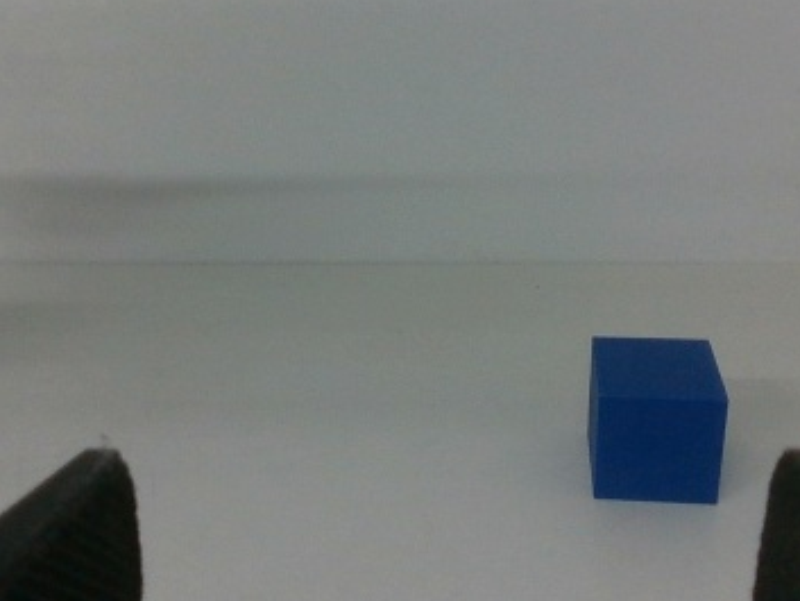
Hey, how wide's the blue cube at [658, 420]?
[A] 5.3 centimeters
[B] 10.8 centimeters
[A] 5.3 centimeters
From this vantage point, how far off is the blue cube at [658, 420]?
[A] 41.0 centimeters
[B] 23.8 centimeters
[A] 41.0 centimeters
